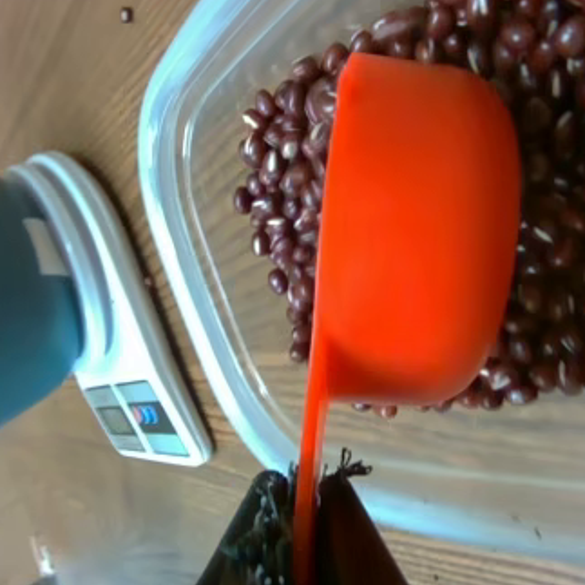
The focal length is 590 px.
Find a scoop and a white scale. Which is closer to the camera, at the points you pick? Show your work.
Scoop: at (421, 198), depth: about 8.9 cm
White scale: at (127, 372), depth: about 37.3 cm
Comparison: 8.9 < 37.3
Closer: scoop
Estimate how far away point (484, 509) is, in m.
0.207
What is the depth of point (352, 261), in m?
0.090
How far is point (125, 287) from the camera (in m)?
0.341
